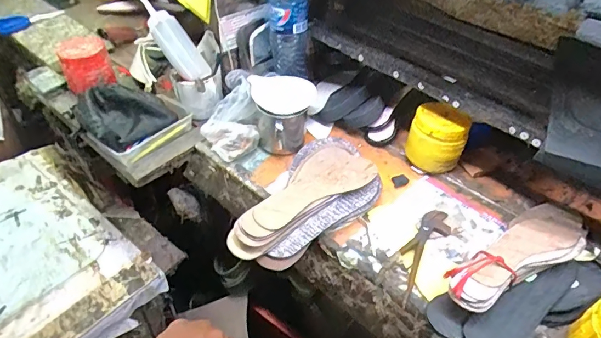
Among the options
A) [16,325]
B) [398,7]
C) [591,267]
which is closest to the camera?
[591,267]

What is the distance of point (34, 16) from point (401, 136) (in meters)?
0.794

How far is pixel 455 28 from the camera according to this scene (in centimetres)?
87.0

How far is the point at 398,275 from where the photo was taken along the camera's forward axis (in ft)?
1.913

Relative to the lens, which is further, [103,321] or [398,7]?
[398,7]

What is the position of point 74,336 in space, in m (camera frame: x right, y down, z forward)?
(-0.363, 0.268, 0.672)

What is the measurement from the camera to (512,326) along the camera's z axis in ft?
1.632

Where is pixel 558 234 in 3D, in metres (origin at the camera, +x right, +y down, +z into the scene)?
(0.362, 0.091, 0.587)

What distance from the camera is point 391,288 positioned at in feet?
1.851

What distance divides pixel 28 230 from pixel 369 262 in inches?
25.49

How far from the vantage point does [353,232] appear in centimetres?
63.9

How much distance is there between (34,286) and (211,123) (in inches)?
16.06

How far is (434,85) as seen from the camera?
2.232 ft

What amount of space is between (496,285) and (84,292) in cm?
64.8

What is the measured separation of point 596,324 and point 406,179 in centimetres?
33.2

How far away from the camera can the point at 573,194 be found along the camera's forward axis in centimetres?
71.1

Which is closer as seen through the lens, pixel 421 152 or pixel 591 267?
pixel 591 267

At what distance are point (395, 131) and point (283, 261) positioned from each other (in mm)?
348

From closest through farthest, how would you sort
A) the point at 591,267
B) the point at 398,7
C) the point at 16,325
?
the point at 591,267
the point at 16,325
the point at 398,7

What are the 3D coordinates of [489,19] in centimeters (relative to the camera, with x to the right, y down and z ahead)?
(37.5, -29.7, 83.2)

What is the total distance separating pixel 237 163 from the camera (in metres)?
0.738

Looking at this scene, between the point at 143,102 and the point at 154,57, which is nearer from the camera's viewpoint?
the point at 143,102

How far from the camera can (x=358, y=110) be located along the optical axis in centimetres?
79.1
